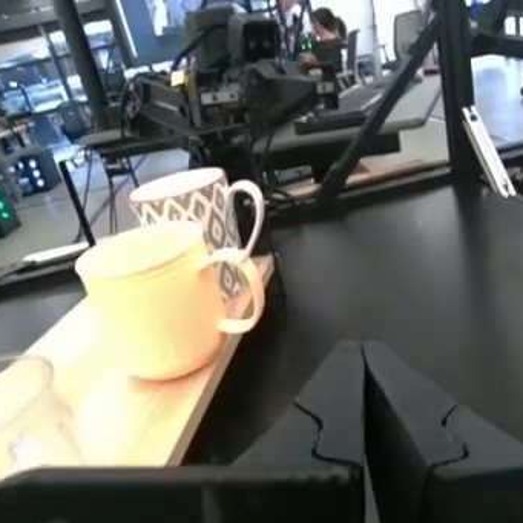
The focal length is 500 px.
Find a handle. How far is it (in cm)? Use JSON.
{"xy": [227, 255], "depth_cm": 31.9}
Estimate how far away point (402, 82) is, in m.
0.714
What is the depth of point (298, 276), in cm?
56.4
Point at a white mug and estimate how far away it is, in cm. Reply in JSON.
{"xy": [190, 197], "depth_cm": 39.4}
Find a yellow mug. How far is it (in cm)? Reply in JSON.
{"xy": [146, 270], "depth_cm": 30.0}
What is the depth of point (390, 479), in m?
0.079
